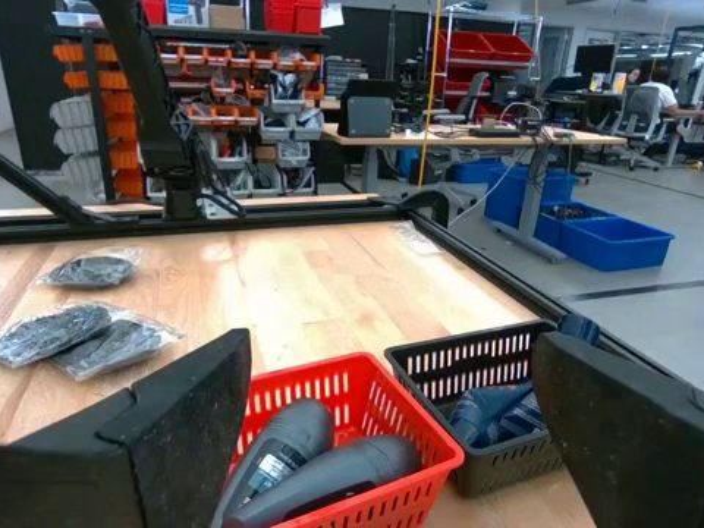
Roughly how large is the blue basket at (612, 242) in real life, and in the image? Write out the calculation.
Actual size ≈ 63.2 cm
Edges: (561, 244), (669, 244)
Size in pixels = 669 - 561 = 108 px
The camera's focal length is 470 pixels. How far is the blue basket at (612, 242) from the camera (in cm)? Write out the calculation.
Depth = focal length × actual size / size in pixels = 470 × 63.2 / 108 = 275.0 cm
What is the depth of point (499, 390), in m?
0.341
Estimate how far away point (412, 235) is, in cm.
73.9
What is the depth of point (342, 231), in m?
0.743
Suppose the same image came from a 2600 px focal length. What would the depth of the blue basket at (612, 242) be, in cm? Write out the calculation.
Depth = focal length × actual size / size in pixels = 2600 × 63.2 / 108 = 1521.5 cm
